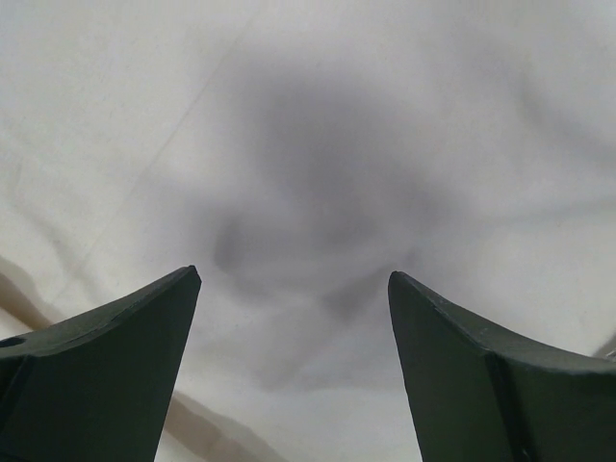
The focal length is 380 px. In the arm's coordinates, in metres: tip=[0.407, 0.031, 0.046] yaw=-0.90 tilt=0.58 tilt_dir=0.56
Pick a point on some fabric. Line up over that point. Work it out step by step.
Fabric: pixel (302, 149)
Where the gripper would land: (290, 250)
Error right in the image ≈ 0.006 m
Error up in the image ≈ 0.048 m
Image right, in the arm's axes = (cos(yaw), sin(yaw)) = (cos(-0.90), sin(-0.90)) = (0.622, -0.783)
Image up, in the arm's axes = (-sin(yaw), cos(yaw)) = (0.783, 0.622)
Move = error right × image right + error up × image up = 0.006 × (0.622, -0.783) + 0.048 × (0.783, 0.622) = (0.041, 0.025) m
Target = tip + move = (0.407, 0.031) + (0.041, 0.025) = (0.448, 0.056) m
Distance to move = √(0.041² + 0.025²) = 0.048 m
Lined up already (within 0.02 m)? 0.048 ≥ 0.02, so no
